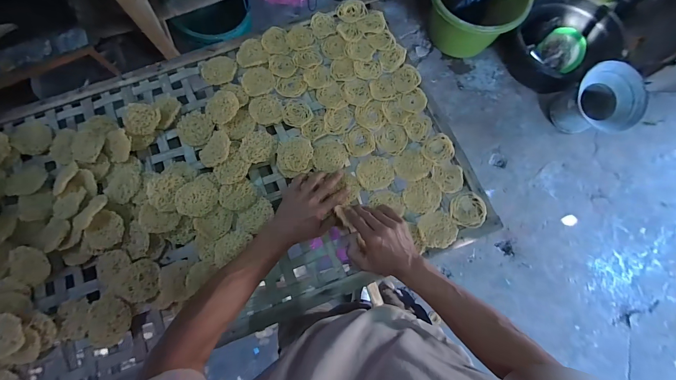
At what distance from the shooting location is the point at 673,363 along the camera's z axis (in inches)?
43.67

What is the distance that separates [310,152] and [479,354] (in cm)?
43.2

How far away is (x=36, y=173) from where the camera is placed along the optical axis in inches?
22.10

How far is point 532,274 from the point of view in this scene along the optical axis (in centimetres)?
127.9

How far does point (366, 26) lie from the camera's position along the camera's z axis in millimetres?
639

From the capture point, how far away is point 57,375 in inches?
18.88

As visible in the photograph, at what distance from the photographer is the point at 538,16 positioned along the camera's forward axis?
4.891ft

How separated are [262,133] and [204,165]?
13.0cm

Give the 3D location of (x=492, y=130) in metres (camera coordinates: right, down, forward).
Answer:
(0.785, -0.304, 1.458)

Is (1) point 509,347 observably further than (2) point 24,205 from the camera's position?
No

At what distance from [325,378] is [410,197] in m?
0.350

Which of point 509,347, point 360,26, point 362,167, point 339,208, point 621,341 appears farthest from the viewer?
point 621,341

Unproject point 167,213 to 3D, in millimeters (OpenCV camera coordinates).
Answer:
(-312, 43, 524)

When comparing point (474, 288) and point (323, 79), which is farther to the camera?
point (474, 288)

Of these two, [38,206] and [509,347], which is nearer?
[509,347]

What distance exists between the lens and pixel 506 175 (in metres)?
1.416

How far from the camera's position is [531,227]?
1343 millimetres

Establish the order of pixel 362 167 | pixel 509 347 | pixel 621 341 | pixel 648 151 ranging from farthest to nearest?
1. pixel 648 151
2. pixel 621 341
3. pixel 362 167
4. pixel 509 347

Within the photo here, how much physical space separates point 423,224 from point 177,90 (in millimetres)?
577

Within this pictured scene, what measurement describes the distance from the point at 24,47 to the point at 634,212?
8.757 ft

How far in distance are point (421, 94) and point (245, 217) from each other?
43.5 centimetres

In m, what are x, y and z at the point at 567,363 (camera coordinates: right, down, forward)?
(0.936, 0.706, 1.166)

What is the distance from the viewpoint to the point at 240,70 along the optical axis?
0.615m
